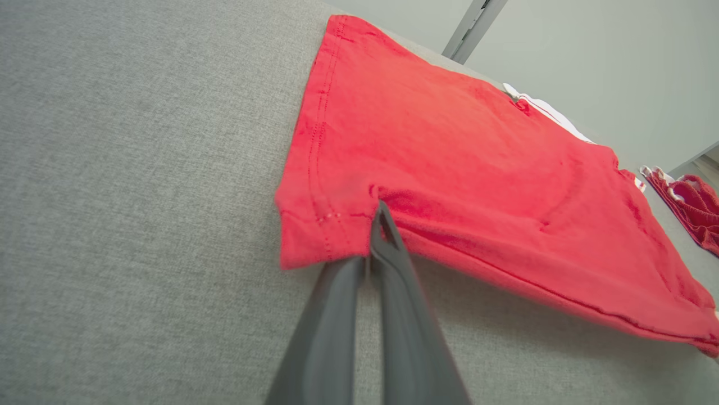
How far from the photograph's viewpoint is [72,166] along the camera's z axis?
0.125 metres

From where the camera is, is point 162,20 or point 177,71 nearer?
point 177,71

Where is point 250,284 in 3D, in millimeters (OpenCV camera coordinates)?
(-52, 43, 130)

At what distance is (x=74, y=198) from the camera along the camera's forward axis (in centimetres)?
11.9

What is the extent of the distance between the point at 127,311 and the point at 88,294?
0.017 m

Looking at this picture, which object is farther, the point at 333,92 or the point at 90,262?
the point at 333,92

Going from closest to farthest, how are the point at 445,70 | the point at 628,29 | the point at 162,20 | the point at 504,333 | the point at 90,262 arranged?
the point at 90,262
the point at 504,333
the point at 162,20
the point at 445,70
the point at 628,29

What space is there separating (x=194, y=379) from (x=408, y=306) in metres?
0.102

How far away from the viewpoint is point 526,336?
172 mm

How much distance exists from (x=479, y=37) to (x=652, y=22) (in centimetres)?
45.3

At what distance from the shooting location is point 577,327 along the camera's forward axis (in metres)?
0.191

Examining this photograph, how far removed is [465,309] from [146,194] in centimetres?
18.6

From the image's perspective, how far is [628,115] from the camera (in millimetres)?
864

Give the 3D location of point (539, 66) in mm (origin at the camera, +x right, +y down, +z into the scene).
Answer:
(526, -373, 784)

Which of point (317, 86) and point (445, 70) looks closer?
point (317, 86)

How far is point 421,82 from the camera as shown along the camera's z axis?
29.3cm

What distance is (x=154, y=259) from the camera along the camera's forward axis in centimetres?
12.0

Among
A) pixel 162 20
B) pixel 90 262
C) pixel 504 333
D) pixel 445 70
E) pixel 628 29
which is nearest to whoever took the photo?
pixel 90 262

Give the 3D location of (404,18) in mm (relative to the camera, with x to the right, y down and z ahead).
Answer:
(120, -459, 712)

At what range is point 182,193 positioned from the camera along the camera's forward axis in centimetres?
13.8

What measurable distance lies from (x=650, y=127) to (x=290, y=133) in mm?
1266

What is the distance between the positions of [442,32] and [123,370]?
871 millimetres

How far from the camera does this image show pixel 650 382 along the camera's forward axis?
7.76 inches
